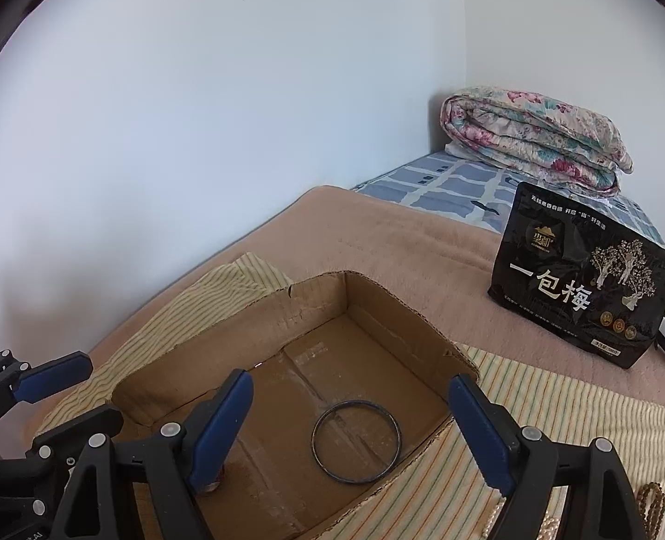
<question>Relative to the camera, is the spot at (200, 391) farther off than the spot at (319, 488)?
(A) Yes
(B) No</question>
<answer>A</answer>
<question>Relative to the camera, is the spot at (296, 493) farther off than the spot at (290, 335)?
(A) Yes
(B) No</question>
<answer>B</answer>
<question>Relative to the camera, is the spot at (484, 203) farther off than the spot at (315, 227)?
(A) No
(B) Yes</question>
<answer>B</answer>
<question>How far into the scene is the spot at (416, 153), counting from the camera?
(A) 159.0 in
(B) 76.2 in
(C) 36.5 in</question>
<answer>C</answer>
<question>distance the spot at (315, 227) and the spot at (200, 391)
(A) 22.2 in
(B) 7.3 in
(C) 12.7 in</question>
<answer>C</answer>
